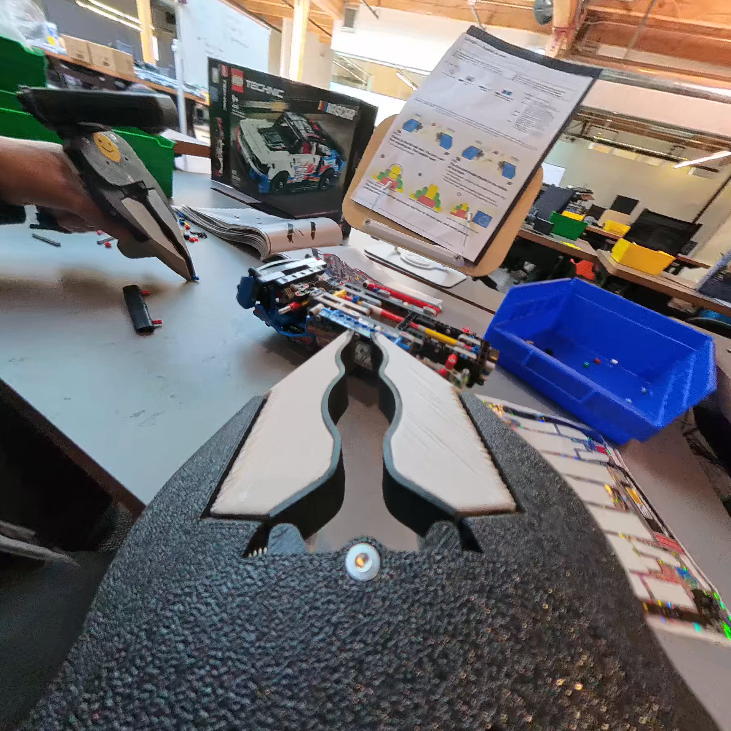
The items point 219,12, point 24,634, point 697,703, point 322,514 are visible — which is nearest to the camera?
point 697,703

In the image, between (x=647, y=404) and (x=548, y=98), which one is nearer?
(x=647, y=404)

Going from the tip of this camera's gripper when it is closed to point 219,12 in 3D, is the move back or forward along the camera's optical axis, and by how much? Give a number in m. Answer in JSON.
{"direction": "forward", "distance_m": 2.355}

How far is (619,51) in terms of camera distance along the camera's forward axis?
15.558ft

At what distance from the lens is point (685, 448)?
0.384 m

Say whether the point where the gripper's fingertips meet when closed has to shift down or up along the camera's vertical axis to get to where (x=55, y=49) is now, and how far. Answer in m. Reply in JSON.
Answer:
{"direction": "up", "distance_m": 2.595}

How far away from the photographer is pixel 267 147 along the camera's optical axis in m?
0.753

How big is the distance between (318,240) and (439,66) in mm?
447

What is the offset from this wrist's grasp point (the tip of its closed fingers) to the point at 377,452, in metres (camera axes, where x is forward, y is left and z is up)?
(0.100, -0.010, -0.085)

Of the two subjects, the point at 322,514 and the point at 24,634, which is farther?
the point at 24,634

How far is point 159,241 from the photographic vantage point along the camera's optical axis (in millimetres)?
347

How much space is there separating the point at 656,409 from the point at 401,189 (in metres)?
0.543

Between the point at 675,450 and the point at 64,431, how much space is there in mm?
604

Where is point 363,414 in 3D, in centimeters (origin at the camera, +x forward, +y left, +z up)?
(28.4, 0.2, -4.5)

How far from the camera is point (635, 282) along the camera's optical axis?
4.648 feet

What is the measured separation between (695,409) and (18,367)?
0.776 meters

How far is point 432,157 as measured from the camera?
1.952 feet

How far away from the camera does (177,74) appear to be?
2.415 m

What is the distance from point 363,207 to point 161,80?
3.336 meters

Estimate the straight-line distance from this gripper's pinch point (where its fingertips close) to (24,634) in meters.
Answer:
0.285

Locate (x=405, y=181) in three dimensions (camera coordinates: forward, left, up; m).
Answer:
(0.606, -0.079, 0.363)

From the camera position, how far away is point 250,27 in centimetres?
273.5

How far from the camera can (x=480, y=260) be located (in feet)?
1.883

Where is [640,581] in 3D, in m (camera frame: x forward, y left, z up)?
(0.220, -0.197, -0.154)

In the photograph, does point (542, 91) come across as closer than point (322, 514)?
No

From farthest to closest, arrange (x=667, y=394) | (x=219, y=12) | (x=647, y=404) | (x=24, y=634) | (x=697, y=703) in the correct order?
(x=219, y=12) → (x=647, y=404) → (x=667, y=394) → (x=24, y=634) → (x=697, y=703)

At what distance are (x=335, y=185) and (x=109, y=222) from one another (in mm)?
489
